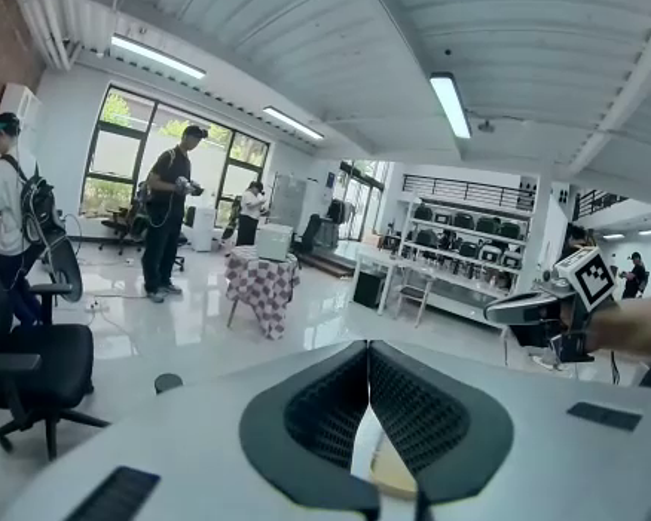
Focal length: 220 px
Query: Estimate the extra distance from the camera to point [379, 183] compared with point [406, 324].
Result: 2.19 m
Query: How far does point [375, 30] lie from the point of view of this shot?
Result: 1.40 m
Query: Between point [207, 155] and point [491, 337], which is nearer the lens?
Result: Point [491, 337]
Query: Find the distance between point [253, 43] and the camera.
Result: 1.91 m
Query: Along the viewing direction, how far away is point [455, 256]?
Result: 3.40 m
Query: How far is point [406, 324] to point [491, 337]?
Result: 1.39 m
